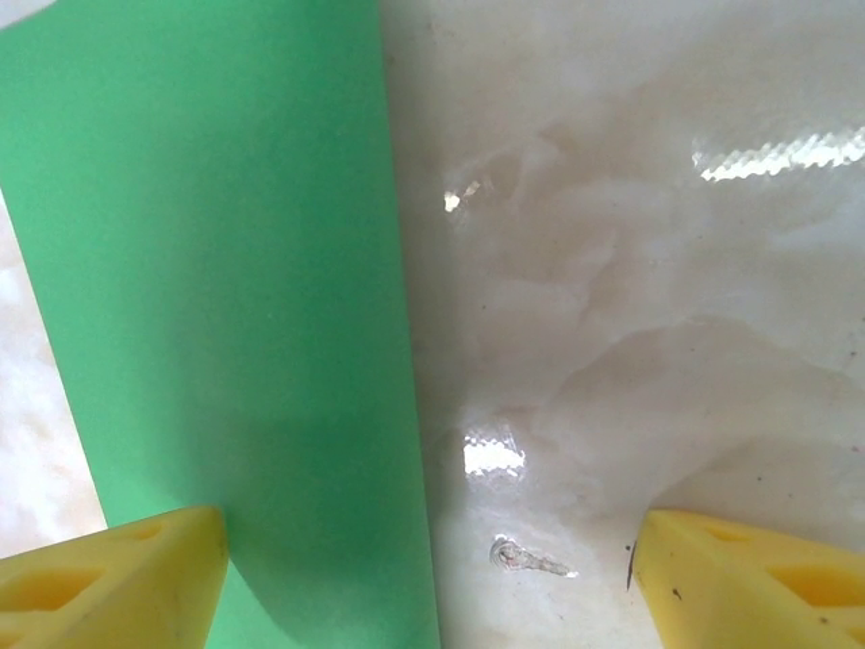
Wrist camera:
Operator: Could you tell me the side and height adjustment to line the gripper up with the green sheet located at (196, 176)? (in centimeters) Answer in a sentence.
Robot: Move 4 centimeters to the left and 6 centimeters up to align with the green sheet.
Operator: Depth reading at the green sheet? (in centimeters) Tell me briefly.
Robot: About 8 centimeters.
